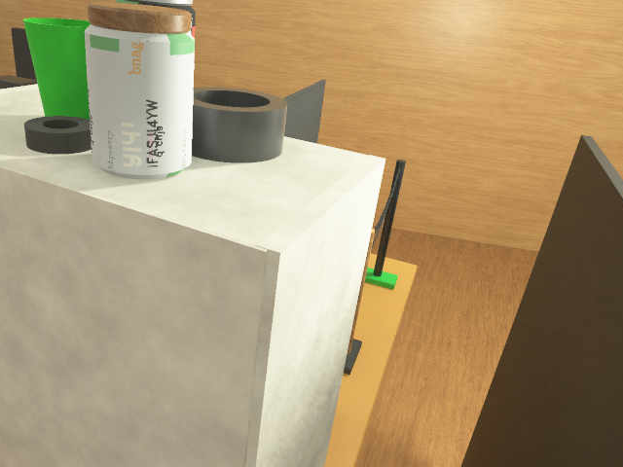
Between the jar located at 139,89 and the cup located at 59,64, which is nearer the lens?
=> The jar is in front.
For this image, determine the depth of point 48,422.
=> Roughly 504 mm.
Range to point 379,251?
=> It's 1234 mm away.
